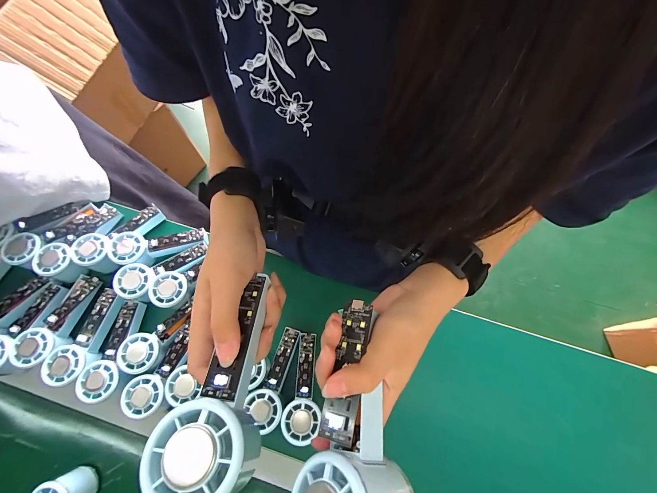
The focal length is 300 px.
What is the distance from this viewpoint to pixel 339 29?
167 millimetres

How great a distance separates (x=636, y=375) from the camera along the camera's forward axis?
525 millimetres

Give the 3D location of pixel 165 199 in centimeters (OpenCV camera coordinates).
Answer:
(-42.7, -12.4, 79.3)

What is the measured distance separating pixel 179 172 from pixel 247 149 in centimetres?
121.1

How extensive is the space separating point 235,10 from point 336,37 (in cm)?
6.0

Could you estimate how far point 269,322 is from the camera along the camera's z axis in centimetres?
25.6

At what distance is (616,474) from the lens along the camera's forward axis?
0.485 metres

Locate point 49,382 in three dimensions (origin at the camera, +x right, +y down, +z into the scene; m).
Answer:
(-0.400, 0.194, 0.437)

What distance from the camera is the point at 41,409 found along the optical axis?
1.609 feet

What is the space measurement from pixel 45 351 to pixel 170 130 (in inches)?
42.72

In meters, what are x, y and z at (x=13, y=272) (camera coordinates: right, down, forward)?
(-0.566, 0.047, 0.546)

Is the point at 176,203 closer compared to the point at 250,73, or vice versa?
the point at 250,73

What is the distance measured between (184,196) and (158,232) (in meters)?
0.350

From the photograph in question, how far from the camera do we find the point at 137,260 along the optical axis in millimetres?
504

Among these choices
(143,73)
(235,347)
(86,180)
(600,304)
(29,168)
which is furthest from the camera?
(600,304)

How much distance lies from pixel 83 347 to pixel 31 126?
0.371 metres

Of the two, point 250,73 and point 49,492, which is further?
point 49,492

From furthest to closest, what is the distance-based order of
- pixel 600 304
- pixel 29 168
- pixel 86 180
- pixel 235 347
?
pixel 600 304
pixel 86 180
pixel 29 168
pixel 235 347

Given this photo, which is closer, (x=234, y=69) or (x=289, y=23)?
(x=289, y=23)

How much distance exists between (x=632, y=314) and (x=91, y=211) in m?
1.813

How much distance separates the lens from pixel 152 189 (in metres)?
0.749

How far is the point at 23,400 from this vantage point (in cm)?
48.7

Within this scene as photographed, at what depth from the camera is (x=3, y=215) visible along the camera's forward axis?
47.7cm
